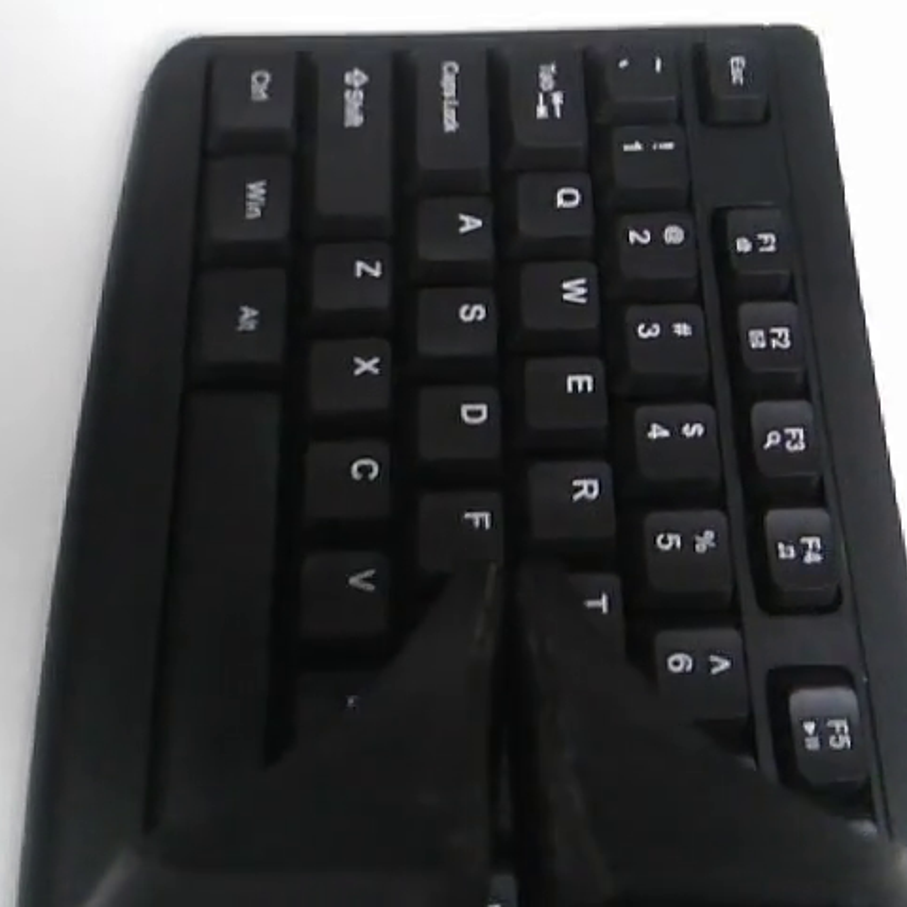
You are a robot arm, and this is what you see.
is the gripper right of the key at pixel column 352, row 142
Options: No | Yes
Yes

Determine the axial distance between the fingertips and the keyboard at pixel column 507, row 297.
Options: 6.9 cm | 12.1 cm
6.9 cm

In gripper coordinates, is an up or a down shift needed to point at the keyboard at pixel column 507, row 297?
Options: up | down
up

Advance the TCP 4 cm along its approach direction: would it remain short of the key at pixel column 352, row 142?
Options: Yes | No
Yes

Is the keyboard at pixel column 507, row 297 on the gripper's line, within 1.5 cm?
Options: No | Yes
No

